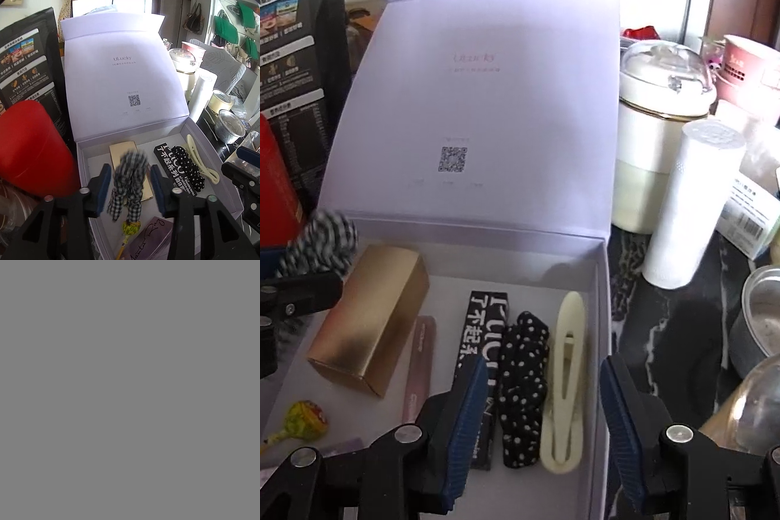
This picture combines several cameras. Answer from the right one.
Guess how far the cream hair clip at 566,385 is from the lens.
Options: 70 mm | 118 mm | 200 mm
200 mm
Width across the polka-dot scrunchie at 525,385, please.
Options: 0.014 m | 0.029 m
0.029 m
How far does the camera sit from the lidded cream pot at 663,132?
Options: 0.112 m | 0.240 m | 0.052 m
0.240 m
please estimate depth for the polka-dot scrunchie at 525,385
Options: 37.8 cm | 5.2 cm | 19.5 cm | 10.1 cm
19.5 cm
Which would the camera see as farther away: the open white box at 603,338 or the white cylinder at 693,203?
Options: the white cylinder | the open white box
the white cylinder
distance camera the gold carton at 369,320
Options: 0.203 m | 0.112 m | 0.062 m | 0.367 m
0.203 m
